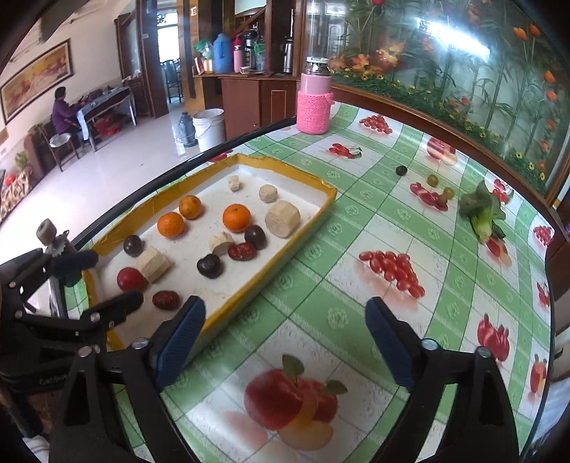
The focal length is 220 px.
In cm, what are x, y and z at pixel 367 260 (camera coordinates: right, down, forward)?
(10.0, 2.8, 24.8)

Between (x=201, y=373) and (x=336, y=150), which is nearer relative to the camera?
(x=201, y=373)

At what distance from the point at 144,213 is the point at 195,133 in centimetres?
186.9

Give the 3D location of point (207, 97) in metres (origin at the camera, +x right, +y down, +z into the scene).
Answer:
(-0.725, -1.354, 1.702)

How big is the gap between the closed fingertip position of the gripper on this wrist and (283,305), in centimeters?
8.8

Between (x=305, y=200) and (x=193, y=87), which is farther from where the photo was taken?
(x=193, y=87)

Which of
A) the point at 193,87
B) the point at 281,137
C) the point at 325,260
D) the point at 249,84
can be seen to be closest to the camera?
the point at 325,260

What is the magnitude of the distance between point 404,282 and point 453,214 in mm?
216

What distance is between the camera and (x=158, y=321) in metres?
0.187

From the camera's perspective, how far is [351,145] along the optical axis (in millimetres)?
447

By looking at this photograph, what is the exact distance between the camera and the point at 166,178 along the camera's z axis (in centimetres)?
33.5

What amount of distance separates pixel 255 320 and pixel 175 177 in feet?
0.938

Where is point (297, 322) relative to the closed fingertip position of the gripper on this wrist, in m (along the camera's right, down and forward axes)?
(0.012, 0.045, 0.071)

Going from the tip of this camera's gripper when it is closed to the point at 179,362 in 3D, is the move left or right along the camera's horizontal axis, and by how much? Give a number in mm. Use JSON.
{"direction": "left", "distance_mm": 42}

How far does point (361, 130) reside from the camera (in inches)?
19.81

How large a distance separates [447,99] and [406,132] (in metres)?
0.805

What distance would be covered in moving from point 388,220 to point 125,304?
1.067 ft

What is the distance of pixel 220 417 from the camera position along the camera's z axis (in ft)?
0.447

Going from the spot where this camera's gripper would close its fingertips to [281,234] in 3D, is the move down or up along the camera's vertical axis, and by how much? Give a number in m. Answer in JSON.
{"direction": "up", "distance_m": 0.041}

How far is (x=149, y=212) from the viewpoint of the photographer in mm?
258

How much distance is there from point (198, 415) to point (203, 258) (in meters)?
0.160

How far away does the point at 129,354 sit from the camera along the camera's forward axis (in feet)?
0.185

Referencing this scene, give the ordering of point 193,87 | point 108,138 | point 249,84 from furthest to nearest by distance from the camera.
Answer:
1. point 108,138
2. point 193,87
3. point 249,84

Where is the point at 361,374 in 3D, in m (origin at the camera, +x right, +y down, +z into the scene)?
(0.073, 0.127, 0.165)

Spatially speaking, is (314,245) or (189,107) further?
(189,107)

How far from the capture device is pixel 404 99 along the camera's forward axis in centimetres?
90.4

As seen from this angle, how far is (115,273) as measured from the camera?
0.710 feet
